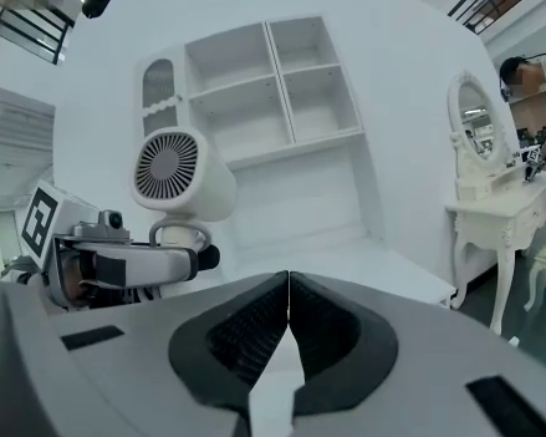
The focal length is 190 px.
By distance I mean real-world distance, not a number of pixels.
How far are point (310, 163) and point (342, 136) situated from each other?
0.935 feet

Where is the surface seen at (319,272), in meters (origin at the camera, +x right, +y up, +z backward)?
(0.181, -0.219, -0.744)

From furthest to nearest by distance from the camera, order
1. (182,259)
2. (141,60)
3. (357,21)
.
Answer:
(357,21) → (141,60) → (182,259)

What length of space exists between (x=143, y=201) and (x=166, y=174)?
1.07 inches

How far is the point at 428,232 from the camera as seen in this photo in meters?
0.932

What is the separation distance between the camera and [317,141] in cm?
66.9

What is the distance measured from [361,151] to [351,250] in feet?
1.515

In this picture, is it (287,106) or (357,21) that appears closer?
(287,106)

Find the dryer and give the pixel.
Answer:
(180, 172)

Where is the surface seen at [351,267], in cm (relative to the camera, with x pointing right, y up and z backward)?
(30.2, -19.8, -70.3)

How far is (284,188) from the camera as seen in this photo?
95.9cm

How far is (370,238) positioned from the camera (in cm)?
90.8

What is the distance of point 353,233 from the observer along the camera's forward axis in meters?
0.954

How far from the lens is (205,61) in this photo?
0.780 metres

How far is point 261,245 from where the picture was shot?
1.013 m

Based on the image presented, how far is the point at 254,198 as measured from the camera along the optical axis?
98.0 centimetres

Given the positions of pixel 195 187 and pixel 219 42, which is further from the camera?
pixel 219 42

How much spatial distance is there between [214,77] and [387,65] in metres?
1.055
